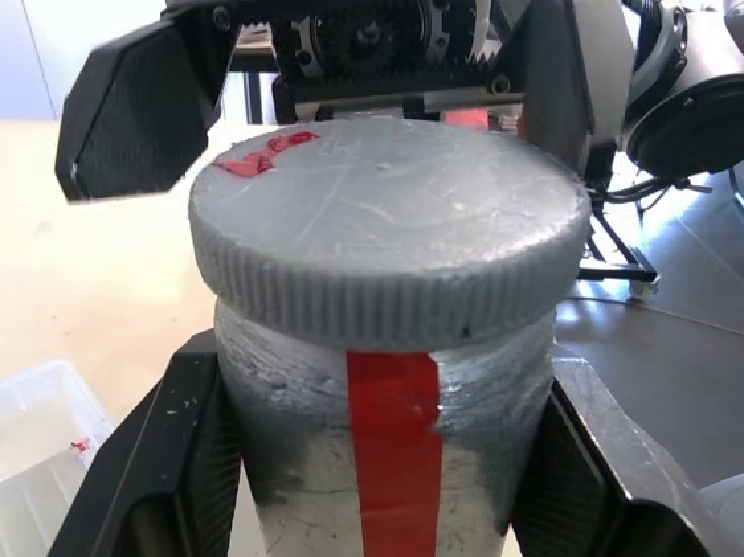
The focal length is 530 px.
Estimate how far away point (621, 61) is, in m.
0.077
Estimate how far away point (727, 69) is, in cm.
24.9
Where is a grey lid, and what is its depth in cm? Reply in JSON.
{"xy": [391, 234], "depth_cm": 5.6}
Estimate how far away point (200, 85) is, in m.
0.121
